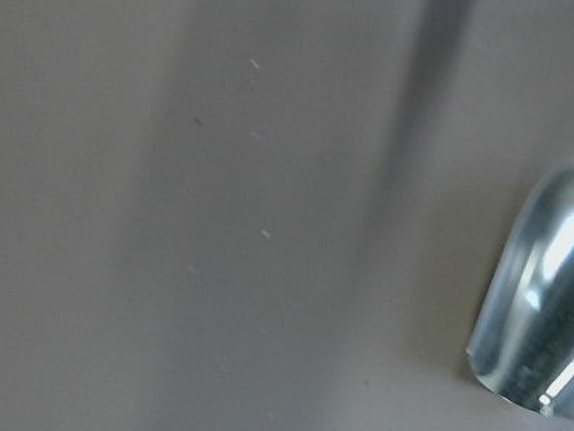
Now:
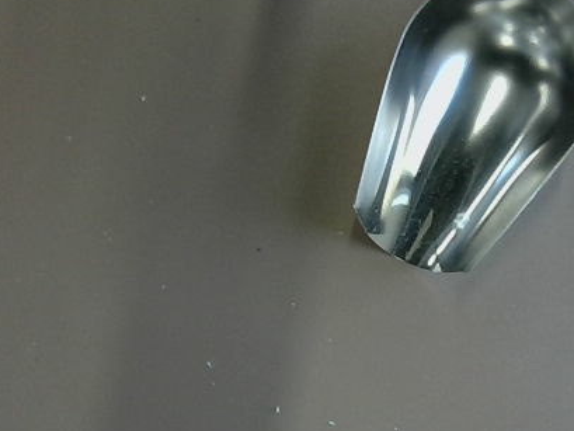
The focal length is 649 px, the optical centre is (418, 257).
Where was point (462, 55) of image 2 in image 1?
out of view
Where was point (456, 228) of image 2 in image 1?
[567, 376]
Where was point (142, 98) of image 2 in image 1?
[266, 233]
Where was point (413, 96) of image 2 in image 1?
[533, 250]
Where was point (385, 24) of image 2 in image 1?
[501, 172]
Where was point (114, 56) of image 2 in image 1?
[242, 192]
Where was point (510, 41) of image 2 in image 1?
out of view
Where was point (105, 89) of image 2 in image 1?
[232, 222]
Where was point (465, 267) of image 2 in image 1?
out of view
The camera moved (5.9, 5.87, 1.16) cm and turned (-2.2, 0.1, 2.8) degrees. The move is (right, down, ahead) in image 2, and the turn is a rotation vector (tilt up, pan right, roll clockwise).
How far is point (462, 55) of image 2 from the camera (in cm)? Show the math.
In image 1: out of view, so can't triangulate
Depth ≈ 31.2 cm
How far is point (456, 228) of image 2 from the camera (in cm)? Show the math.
In image 1: (567, 376)
Lens distortion: small
Without the rotation = (567, 376) rotated by (2.2, -0.1, -2.8) degrees = (570, 343)
Shift in y = 343 - 228 = 115 px
Pixels from centre = 343 - 257 = 86 px
Depth = (focal length · move down - pixels from centre · move ahead) / shift = (649 · 5.87 - 86 · 1.16) / 115 = (3809.63 - 99.76) / 115 = 3709.87 / 115 = 32.3 cm
